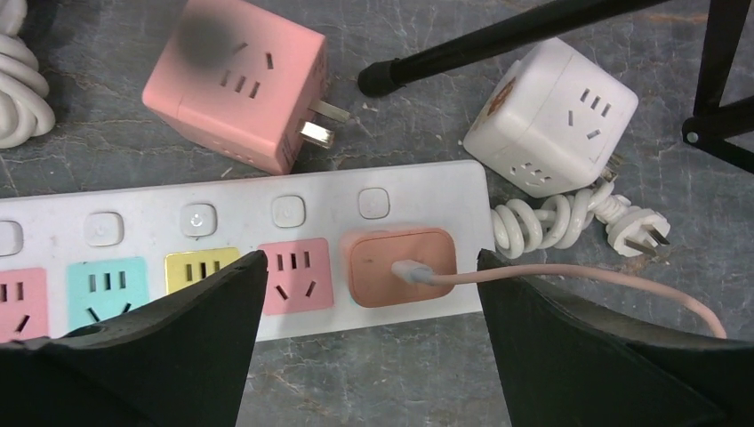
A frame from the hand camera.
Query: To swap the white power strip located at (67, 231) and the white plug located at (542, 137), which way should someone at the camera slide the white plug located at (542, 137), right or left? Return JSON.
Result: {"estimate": "left"}
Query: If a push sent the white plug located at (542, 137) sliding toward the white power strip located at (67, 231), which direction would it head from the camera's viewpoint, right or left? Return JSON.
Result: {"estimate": "left"}
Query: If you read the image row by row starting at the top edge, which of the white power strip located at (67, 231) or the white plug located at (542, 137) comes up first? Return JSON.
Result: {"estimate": "the white plug"}
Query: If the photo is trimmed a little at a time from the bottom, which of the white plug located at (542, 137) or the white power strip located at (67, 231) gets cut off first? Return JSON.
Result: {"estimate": "the white power strip"}
